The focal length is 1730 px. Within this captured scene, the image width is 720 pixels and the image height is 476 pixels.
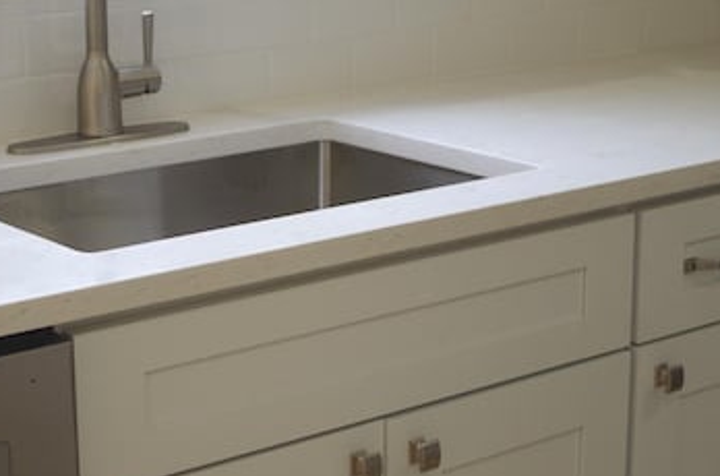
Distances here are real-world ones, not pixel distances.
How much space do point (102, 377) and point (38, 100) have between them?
736mm

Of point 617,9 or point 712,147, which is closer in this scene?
point 712,147

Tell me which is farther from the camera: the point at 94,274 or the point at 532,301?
the point at 532,301

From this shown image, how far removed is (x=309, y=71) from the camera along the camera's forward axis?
2631mm

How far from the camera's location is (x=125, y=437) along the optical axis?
173cm

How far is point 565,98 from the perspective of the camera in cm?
264

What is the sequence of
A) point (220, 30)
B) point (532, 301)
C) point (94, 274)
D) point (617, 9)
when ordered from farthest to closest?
point (617, 9) → point (220, 30) → point (532, 301) → point (94, 274)

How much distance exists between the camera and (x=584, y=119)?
2477mm

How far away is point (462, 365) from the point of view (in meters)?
2.02

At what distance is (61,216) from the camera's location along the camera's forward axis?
222 cm

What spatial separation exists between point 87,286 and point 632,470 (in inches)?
35.0

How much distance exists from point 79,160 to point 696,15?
1357 millimetres

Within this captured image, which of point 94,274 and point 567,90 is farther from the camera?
point 567,90

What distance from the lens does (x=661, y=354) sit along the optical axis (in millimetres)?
2229

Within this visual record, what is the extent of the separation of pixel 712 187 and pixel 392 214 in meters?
0.54

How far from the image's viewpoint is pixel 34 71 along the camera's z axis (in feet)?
7.62

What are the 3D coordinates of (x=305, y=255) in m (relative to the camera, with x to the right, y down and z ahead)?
(-0.06, 0.02, 1.81)

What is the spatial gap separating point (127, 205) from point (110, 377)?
61 centimetres

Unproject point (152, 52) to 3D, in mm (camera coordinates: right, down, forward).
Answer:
(-289, -258, 2397)

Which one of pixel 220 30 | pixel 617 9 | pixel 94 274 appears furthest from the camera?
pixel 617 9

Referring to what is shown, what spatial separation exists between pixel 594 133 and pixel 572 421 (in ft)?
1.43

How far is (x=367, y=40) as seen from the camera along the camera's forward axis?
2689 millimetres

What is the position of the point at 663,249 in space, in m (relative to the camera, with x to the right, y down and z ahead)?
(0.38, 0.01, 2.20)
